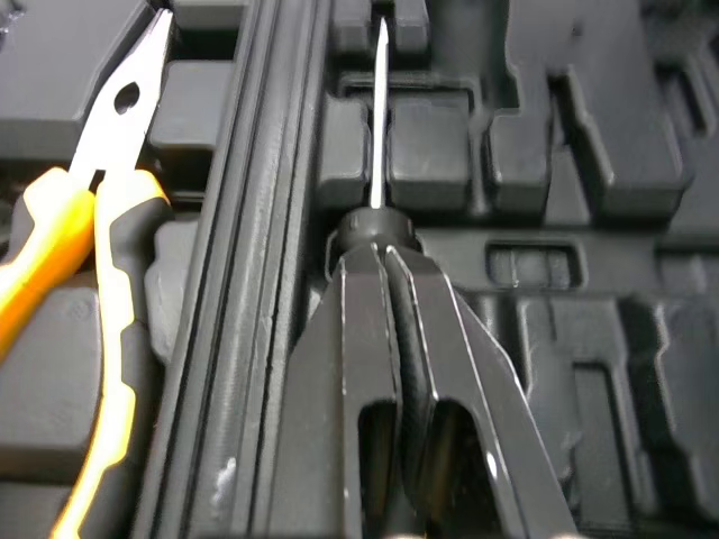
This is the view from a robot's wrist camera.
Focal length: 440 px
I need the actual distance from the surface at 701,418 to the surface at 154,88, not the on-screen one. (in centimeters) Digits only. 16
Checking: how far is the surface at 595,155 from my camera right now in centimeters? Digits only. 11
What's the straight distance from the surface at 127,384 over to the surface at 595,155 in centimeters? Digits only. 12
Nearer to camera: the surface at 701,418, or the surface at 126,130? surface at 701,418
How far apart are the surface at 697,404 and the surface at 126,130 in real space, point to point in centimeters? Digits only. 15
